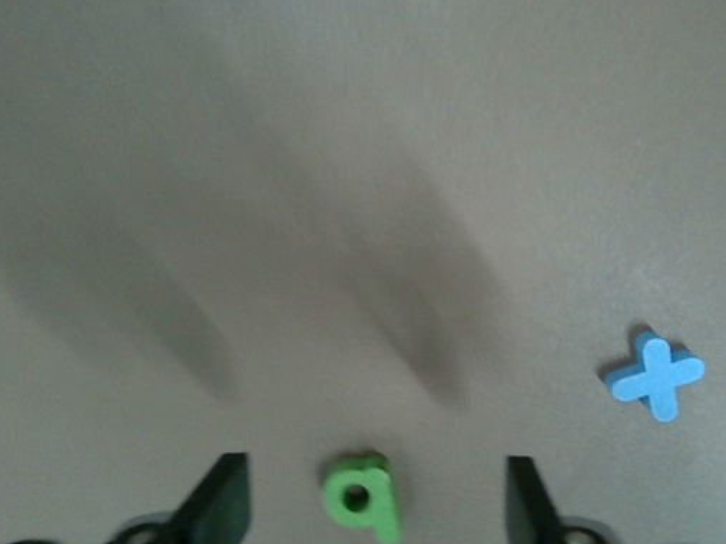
If the small green letter @ (360, 501) stays put, which way does the blue cross-shaped letter @ (653, 380) go to reach it, right or left?
(1) right (2) left
Answer: 2
In the image, should the small green letter @ (360, 501) move up or down to reach the blue cross-shaped letter @ (653, 380)?
(1) down (2) up
Answer: 2
